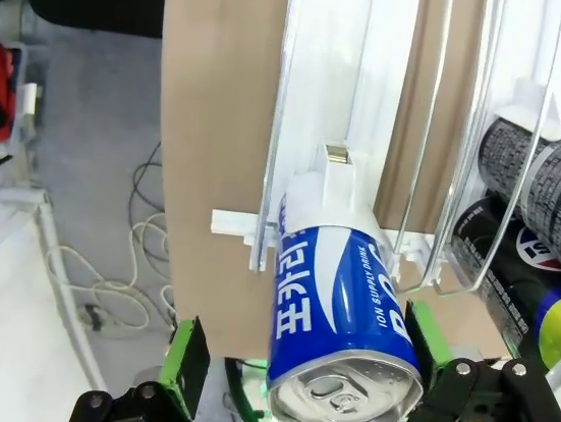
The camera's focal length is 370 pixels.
- Compared to the blue can near 338,309, how much farther from the lens is the surface at 398,141, in millimetres? Tell me briefly.
- The surface at 398,141 sits 99 millimeters further back.
- Compared to the surface at 413,27, how much farther from the lens is the surface at 240,344, in millimetres? Tell me briefly.
- The surface at 240,344 sits 118 millimeters further back.
- Compared to the surface at 191,0, how much farther from the lens is the surface at 144,320, in millimetres? Tell me briefly.
- The surface at 144,320 sits 1307 millimeters further back.
- Compared to the surface at 333,217, how much farther from the lens is the surface at 227,261, in millimetres? Tell me briefly.
- The surface at 227,261 sits 94 millimeters further back.
- Determine the distance from the blue can near 338,309 to the surface at 333,217. Give it in millimetres. Tell me briefly.
- 57 millimeters or so.
